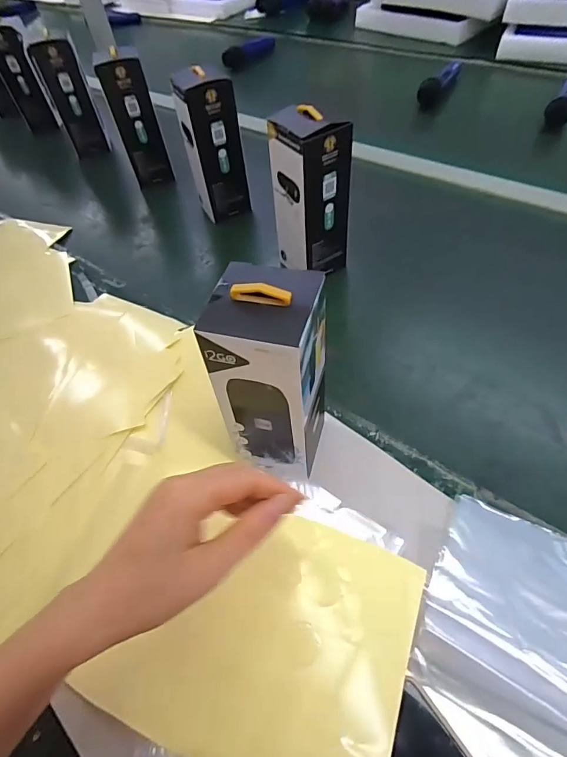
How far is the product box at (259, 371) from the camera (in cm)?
35.9
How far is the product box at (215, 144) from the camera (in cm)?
67.8
